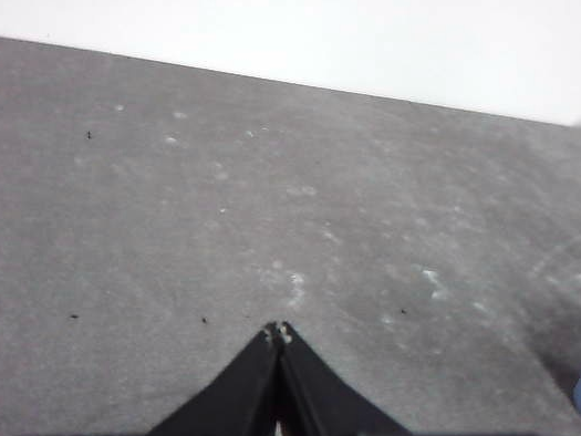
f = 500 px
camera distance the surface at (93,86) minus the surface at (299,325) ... 25.7 centimetres
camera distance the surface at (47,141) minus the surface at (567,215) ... -16.6 centimetres
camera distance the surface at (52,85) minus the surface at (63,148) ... 11.4 centimetres
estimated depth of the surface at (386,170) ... 58.4 centimetres
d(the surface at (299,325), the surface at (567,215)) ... 43.8 centimetres
